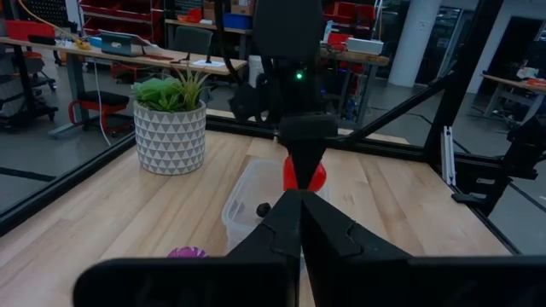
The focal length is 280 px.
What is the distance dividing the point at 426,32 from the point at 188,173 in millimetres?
5859

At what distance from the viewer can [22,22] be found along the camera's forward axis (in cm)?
226.5

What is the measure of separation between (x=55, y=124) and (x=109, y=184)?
3.022m

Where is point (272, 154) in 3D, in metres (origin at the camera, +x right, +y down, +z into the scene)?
(-0.006, -0.004, 0.686)

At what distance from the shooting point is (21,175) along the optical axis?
6.397 ft

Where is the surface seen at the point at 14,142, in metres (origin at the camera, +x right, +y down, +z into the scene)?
(-2.232, -0.115, 2.346)

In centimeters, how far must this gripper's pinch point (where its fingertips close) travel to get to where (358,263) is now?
5.7

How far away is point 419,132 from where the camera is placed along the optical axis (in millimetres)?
3641

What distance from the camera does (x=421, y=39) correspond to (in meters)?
5.091

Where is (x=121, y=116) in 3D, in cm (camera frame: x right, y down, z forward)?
(-162.8, -42.3, 291.3)

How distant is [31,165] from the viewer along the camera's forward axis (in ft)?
6.850

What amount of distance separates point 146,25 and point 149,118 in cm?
498.3

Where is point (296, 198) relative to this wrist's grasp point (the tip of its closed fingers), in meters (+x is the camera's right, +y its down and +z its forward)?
(-0.003, -0.005, -0.015)

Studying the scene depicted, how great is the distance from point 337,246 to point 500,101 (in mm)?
6243

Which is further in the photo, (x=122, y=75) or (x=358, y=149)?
(x=122, y=75)

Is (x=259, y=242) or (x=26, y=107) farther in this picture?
(x=26, y=107)

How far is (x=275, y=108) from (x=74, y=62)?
317.8 cm

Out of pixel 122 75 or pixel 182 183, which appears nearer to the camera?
pixel 182 183

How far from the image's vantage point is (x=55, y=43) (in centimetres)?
226.6

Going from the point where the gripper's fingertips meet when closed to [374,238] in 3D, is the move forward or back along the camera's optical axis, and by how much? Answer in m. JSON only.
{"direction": "back", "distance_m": 0.043}

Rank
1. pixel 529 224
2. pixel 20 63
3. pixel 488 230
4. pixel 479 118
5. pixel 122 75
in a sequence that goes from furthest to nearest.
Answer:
pixel 479 118, pixel 122 75, pixel 20 63, pixel 529 224, pixel 488 230

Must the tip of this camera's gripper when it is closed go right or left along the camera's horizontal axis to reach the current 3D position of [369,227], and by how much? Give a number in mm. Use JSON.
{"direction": "right", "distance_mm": 152}

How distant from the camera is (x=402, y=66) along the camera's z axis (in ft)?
17.461

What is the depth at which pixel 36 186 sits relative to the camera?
1.856m

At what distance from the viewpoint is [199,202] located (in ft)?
1.555

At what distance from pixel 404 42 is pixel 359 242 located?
607.3cm

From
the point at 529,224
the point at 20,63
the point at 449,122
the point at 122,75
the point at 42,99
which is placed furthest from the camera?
the point at 122,75
